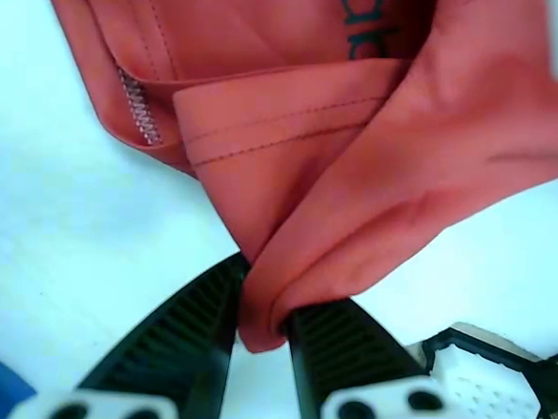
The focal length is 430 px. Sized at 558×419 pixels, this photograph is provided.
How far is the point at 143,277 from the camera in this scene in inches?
7.56

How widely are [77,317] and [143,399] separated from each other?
0.146 metres

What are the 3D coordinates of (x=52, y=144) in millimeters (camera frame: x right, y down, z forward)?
(-84, -24, 162)

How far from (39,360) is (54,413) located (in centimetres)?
16.9

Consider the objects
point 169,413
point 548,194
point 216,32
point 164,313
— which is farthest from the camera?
point 548,194

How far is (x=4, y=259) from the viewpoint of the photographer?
186 millimetres

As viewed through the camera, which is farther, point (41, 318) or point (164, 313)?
point (41, 318)

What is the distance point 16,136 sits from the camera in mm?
161

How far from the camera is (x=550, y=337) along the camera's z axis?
21.5cm

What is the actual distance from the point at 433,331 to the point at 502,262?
0.047 meters

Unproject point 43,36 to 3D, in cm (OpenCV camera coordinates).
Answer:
(-7.9, -5.8, 14.5)

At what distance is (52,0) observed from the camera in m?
0.137

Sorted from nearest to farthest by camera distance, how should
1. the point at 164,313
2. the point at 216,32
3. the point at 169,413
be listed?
the point at 169,413, the point at 164,313, the point at 216,32

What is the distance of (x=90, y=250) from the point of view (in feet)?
0.607

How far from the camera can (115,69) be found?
14.6 centimetres

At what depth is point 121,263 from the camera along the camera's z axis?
0.618 ft

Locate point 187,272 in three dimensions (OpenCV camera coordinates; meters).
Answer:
(-0.040, 0.028, 0.191)

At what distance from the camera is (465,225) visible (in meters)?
0.183

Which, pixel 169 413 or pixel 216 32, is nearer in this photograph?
pixel 169 413

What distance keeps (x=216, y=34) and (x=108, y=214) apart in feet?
0.282

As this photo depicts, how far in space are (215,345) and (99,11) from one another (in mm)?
110

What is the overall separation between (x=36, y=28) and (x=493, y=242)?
19.4 cm

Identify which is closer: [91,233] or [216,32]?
[216,32]
